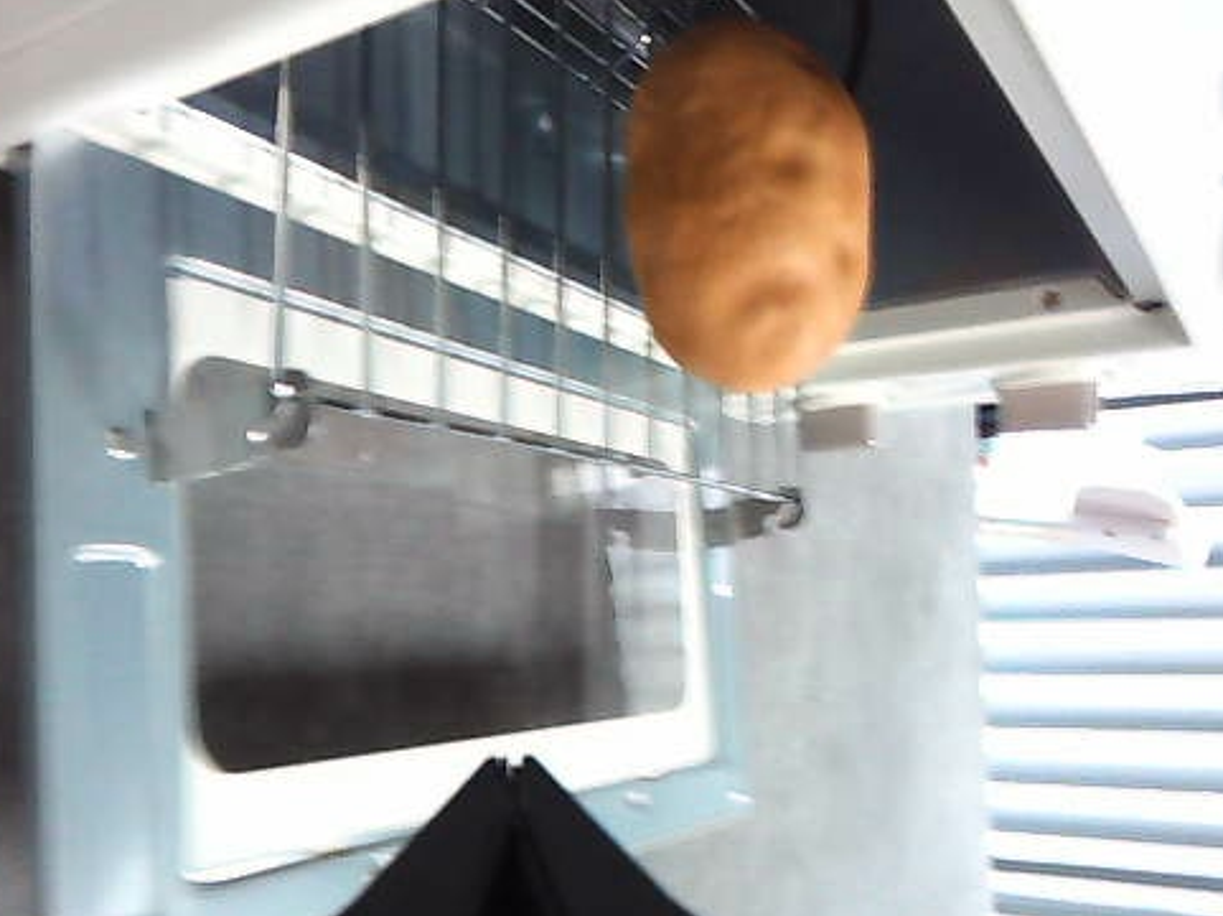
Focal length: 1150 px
(1) In the real world, how wide is the orange-brown potato located at (751, 199), in mm? No need to be exact.
Solution: The orange-brown potato located at (751, 199): about 60 millimetres.
(2) Tell me the actual length of the orange-brown potato located at (751, 199). In mm, please. No need to be exact.
Solution: Best guess, 91 millimetres.
(3) Looking at this photo, what's the depth of the orange-brown potato located at (751, 199), in mm? No need to be exact.
Solution: The depth is 262 millimetres.
